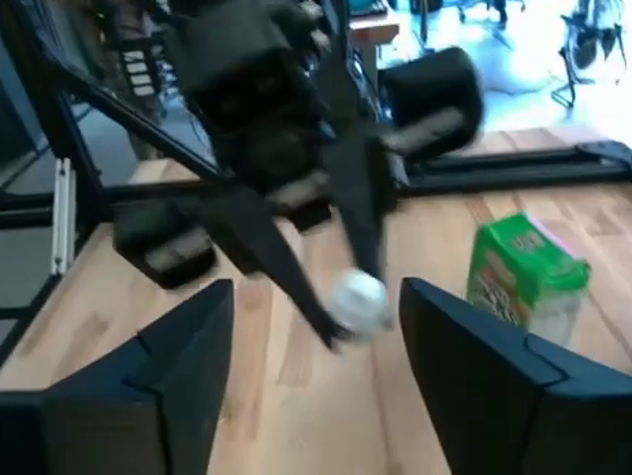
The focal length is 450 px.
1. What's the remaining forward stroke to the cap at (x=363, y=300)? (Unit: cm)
3.9 cm
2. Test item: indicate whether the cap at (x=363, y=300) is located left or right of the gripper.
right
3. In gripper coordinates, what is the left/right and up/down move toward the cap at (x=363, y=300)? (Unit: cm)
1.6 cm to the right, 2.2 cm down
